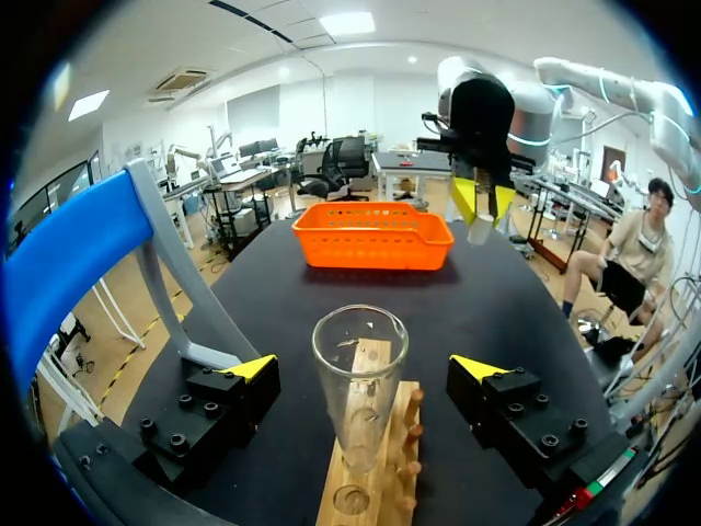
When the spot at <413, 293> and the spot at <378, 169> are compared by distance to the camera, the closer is the spot at <413, 293>.
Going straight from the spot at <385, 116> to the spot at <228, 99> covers 3.9 meters.
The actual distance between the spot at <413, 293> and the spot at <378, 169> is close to 1.4 meters.
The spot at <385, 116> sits 4.1 meters from the camera.
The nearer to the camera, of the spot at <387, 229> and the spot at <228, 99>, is the spot at <387, 229>.
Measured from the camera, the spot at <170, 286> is 1.7 meters away.
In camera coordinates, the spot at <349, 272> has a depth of 0.4 meters.
